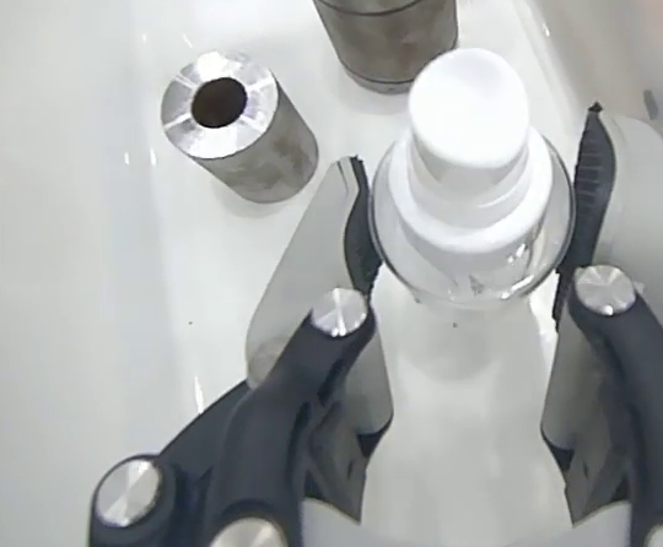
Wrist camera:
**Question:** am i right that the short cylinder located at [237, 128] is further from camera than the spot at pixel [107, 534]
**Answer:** yes

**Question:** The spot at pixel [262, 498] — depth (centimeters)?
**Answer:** About 7.3 centimeters.

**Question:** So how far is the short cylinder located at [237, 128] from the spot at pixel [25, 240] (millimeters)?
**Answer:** Around 65 millimeters, point to point.

